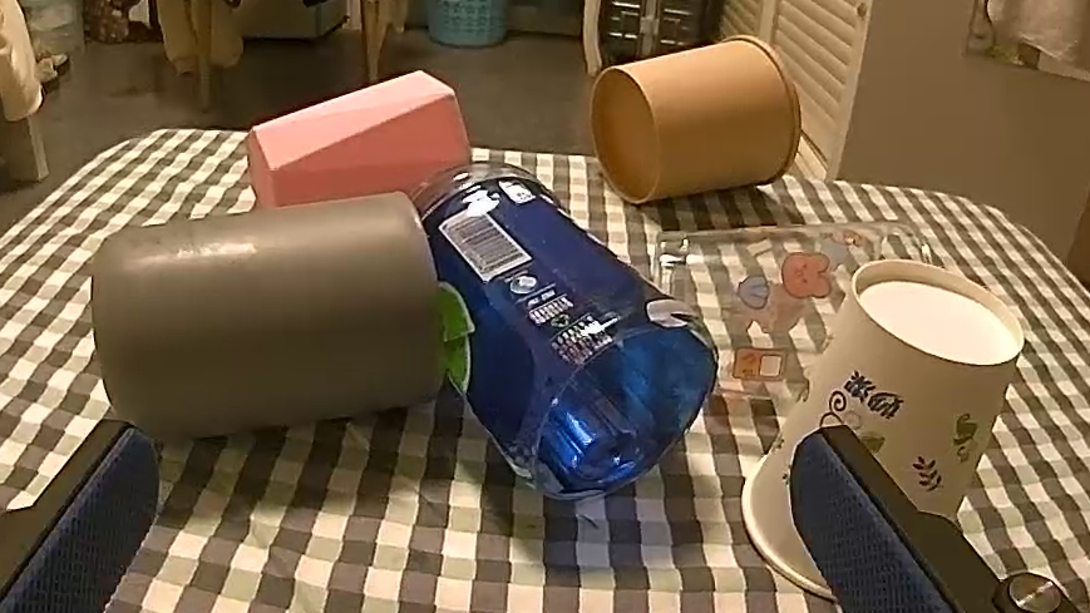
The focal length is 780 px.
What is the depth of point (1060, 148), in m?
1.17
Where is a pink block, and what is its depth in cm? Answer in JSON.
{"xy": [391, 136], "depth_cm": 35.5}
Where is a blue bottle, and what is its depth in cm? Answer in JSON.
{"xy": [573, 361], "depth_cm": 19.3}
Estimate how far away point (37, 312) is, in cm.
28.2
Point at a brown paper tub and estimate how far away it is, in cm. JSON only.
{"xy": [705, 118], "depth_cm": 37.3}
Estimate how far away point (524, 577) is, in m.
0.19
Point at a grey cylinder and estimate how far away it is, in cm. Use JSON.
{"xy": [281, 316], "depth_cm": 21.4}
